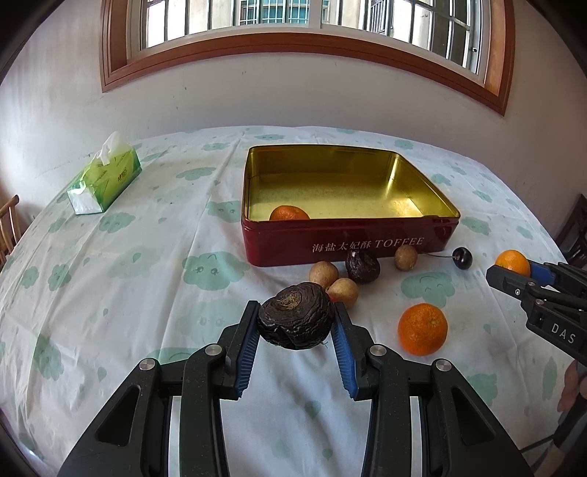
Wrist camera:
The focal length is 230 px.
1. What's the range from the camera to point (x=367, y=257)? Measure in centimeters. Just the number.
19.2
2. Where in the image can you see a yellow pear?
Can't see any yellow pear.
